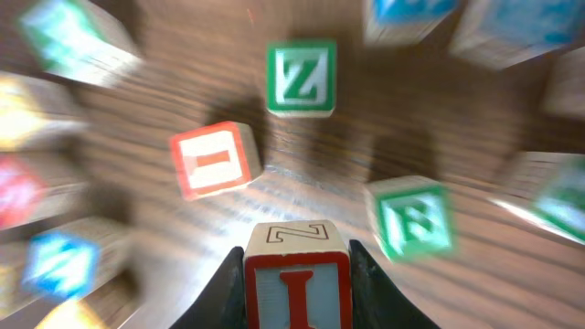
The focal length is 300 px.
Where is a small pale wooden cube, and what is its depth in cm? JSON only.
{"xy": [539, 192], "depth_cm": 12.6}
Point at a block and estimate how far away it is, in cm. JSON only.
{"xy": [297, 281], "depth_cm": 7.7}
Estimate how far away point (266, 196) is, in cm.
16.9
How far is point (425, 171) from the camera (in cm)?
15.9
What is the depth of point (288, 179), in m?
0.167
